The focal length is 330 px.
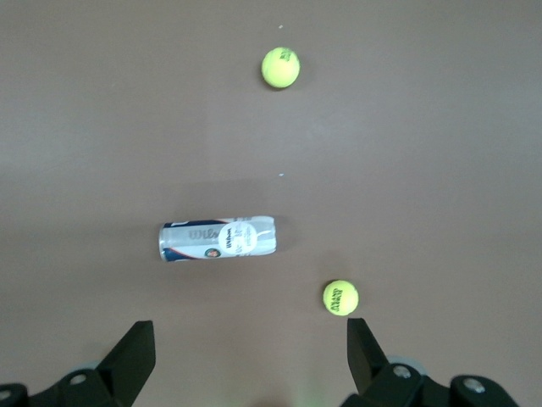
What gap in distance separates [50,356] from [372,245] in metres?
0.716

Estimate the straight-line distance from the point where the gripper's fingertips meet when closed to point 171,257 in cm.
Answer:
47.4

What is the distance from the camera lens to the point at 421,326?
719 millimetres

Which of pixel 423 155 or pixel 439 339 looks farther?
pixel 439 339

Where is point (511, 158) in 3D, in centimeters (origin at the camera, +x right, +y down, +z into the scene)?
(50.0, -9.8, 68.1)

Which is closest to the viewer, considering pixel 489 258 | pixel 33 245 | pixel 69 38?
pixel 69 38

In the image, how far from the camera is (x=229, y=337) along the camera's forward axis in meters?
0.700

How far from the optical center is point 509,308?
0.724 metres

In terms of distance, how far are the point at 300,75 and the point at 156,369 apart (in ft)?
2.232

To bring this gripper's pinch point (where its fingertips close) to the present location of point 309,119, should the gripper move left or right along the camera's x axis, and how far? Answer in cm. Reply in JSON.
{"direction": "right", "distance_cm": 8.3}

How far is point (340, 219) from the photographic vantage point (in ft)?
2.229

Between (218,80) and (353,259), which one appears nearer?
(218,80)

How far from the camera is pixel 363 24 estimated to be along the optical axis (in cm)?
63.3

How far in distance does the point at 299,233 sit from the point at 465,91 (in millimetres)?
444

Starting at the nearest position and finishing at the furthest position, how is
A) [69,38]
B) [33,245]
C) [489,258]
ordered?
1. [69,38]
2. [33,245]
3. [489,258]

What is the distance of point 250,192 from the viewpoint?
66.4 centimetres

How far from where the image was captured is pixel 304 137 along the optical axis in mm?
655

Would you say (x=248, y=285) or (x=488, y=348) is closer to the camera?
(x=248, y=285)

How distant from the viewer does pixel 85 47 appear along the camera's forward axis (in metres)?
0.612

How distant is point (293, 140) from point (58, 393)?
595 mm

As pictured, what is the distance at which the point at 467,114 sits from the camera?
2.181 feet

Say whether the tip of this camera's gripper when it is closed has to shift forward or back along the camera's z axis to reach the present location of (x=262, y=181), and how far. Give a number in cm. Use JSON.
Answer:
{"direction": "forward", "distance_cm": 49.8}

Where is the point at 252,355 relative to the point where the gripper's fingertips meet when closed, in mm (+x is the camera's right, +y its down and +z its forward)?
(-33, 267, 544)

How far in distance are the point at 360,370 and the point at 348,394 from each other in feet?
2.335

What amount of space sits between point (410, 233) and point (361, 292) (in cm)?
16.2

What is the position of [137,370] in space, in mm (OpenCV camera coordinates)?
(-57, 70, 137)

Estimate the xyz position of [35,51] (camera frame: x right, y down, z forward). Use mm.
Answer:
(-444, -287, 608)
